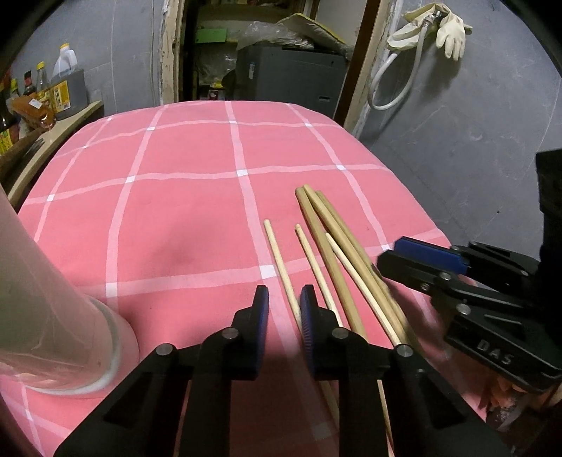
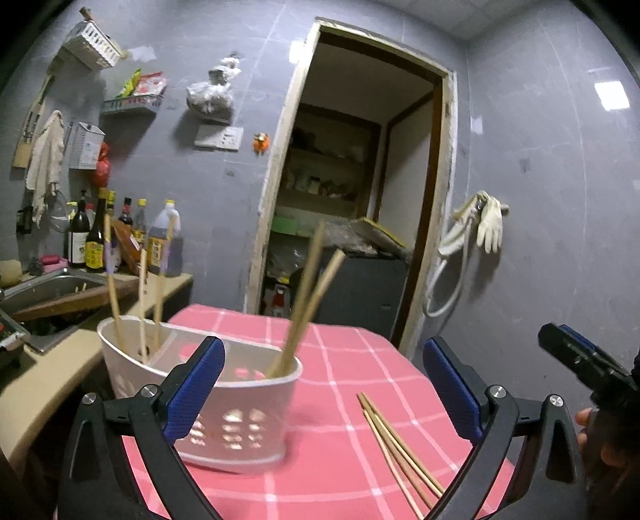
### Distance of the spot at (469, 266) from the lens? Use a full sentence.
The spot at (469, 266) lies at roughly 0.908 m from the camera.

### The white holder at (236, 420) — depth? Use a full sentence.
The distance between the camera and the white holder at (236, 420) comes out to 0.161 m.

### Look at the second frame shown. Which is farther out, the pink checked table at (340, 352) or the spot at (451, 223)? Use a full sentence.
Between the spot at (451, 223) and the pink checked table at (340, 352), the one that lies farther from the camera is the spot at (451, 223).

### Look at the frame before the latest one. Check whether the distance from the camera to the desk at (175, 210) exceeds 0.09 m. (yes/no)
yes

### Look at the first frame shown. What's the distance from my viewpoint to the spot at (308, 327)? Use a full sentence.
The distance between the camera and the spot at (308, 327) comes out to 0.089 m.

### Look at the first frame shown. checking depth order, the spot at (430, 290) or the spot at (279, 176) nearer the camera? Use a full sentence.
Measured from the camera, the closer of the spot at (430, 290) and the spot at (279, 176) is the spot at (430, 290).

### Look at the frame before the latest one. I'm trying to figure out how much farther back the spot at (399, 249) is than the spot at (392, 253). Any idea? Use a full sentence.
Relative to the camera, the spot at (399, 249) is deeper than the spot at (392, 253) by 0.021 m.

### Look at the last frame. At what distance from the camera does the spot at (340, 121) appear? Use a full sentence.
The range from the camera to the spot at (340, 121) is 2.002 m.

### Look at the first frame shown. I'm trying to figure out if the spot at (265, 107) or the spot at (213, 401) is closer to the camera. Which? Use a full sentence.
Between the spot at (213, 401) and the spot at (265, 107), the nearer to the camera turns out to be the spot at (213, 401).

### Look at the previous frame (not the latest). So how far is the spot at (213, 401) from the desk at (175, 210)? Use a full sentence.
Measured point to point, the spot at (213, 401) and the desk at (175, 210) are 0.139 m apart.

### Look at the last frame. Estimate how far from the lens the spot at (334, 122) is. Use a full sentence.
The z-distance from the camera to the spot at (334, 122) is 2.026 m.

